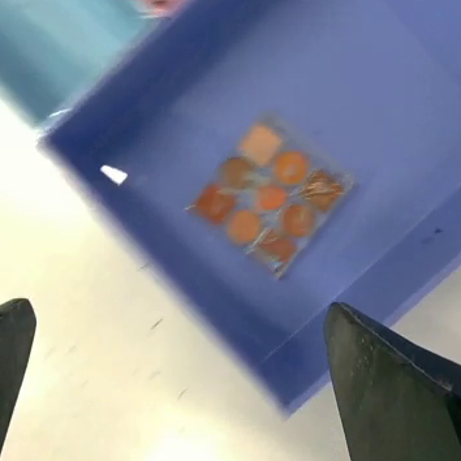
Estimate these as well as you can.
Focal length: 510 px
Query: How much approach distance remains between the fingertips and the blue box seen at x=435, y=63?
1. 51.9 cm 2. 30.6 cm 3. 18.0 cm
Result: 3
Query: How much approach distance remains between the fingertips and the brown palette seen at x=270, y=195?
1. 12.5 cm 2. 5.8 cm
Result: 1
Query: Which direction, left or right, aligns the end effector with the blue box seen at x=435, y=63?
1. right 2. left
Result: 1
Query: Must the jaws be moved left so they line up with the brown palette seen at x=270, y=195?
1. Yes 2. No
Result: 2
